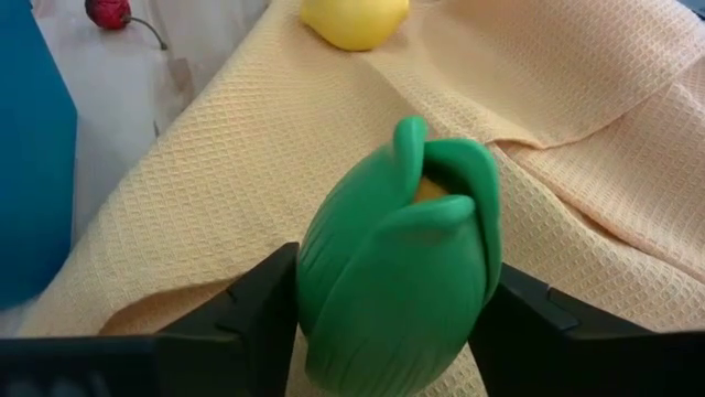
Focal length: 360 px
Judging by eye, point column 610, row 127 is 18.0 centimetres from the camera.
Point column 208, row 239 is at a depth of 13.2 centimetres.
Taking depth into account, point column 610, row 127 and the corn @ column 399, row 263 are 17.4 centimetres apart.
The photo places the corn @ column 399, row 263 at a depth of 6.6 centimetres.
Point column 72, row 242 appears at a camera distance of 14.0 centimetres.
